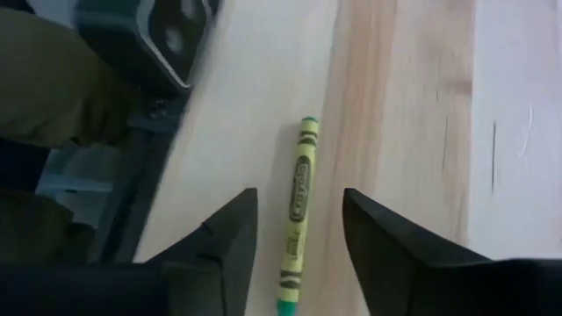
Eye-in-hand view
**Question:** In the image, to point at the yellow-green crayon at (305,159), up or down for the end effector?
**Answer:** up

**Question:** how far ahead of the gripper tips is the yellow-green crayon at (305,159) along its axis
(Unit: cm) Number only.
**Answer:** 2.2

